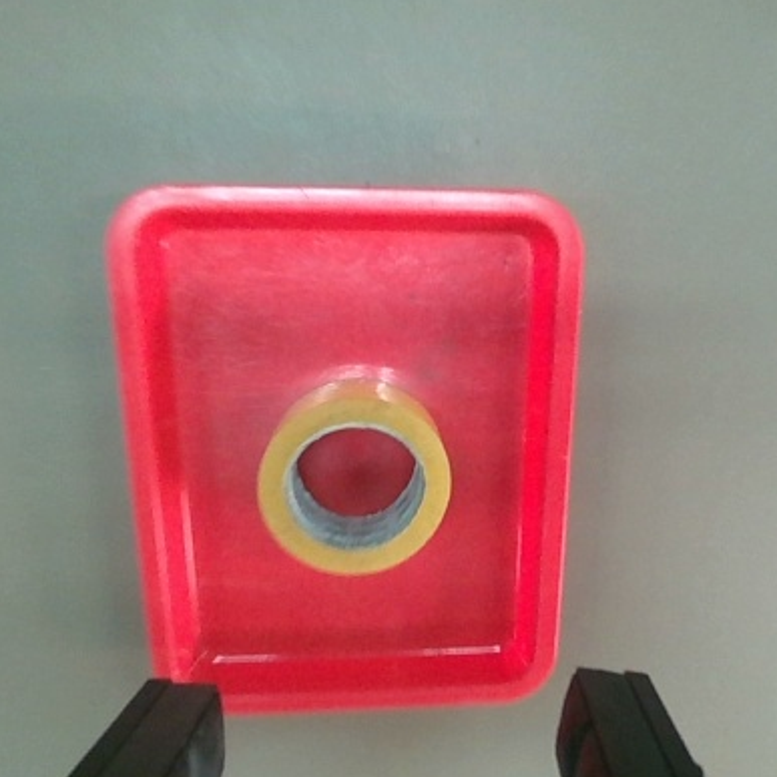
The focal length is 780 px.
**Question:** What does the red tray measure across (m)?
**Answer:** 0.266

